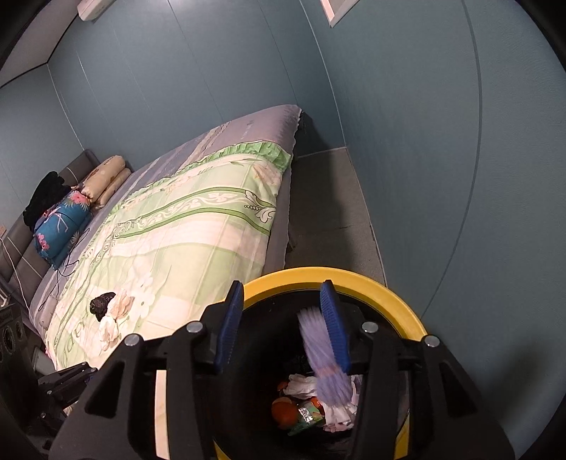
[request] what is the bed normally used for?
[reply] it's used for sleeping or resting on.
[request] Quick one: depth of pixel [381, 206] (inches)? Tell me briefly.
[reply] Around 26.2 inches.
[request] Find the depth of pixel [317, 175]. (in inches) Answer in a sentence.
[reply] That's 55.8 inches.
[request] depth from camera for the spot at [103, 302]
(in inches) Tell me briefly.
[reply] 13.3 inches.
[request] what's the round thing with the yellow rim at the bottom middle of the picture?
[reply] it's a black bin with some trash in it.
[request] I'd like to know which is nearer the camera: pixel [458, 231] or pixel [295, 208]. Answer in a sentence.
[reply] That would be pixel [458, 231].
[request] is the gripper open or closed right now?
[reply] it's open, with its fingers spread apart.
